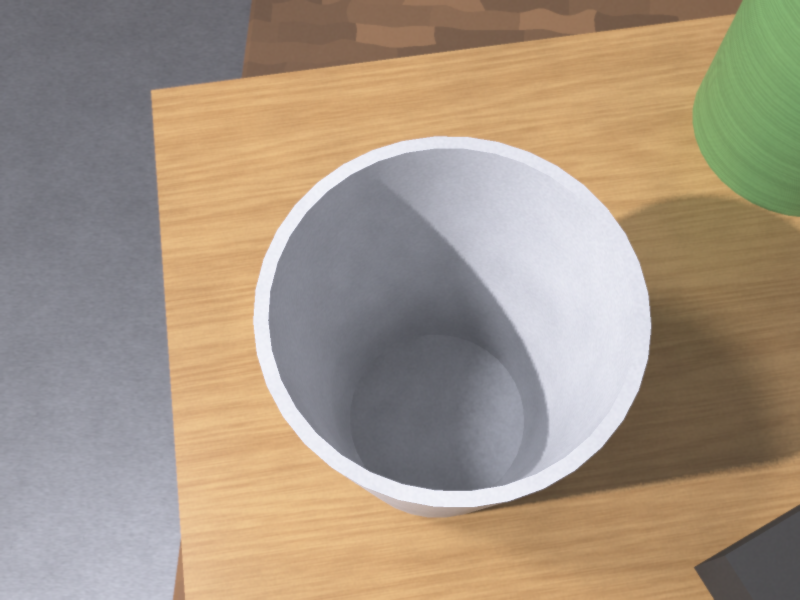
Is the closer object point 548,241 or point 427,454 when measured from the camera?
point 548,241

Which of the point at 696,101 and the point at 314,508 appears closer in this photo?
the point at 314,508

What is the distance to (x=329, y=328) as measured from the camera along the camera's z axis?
0.781 ft

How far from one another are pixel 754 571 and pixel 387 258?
120 mm

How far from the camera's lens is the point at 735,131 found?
11.22 inches

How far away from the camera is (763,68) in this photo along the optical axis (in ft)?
0.852

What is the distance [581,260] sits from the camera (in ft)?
0.696

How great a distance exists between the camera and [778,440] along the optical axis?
10.76 inches

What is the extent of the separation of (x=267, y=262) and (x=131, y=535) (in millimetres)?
906

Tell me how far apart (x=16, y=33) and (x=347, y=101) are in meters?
1.112

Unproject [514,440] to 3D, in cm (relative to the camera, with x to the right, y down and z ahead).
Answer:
(3.3, 4.0, 26.9)

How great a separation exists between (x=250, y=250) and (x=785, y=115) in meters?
0.162

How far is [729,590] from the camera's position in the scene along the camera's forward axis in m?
0.243

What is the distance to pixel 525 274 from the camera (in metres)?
0.236

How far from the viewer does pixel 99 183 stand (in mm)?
1181

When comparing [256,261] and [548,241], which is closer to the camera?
[548,241]

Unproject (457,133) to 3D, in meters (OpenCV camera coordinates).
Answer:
(0.019, -0.055, 0.312)
